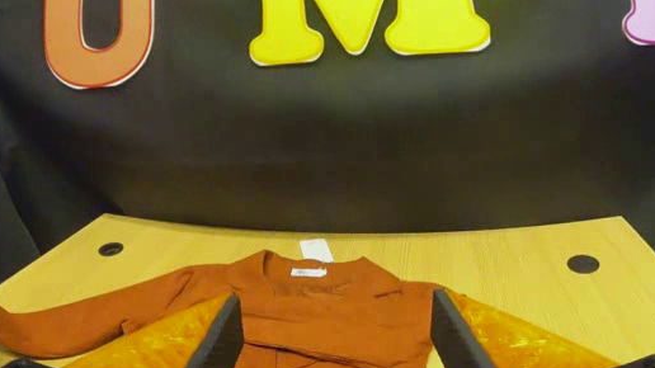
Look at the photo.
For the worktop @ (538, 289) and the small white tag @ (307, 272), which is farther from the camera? The small white tag.
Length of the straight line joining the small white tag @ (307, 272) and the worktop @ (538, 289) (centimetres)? 35.8 centimetres.
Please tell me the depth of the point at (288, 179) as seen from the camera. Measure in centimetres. 70.3 centimetres.
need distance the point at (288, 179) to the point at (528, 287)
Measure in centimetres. 44.1 centimetres.
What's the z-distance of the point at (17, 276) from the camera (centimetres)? 60.5 centimetres.
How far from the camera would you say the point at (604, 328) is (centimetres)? 41.5 centimetres.
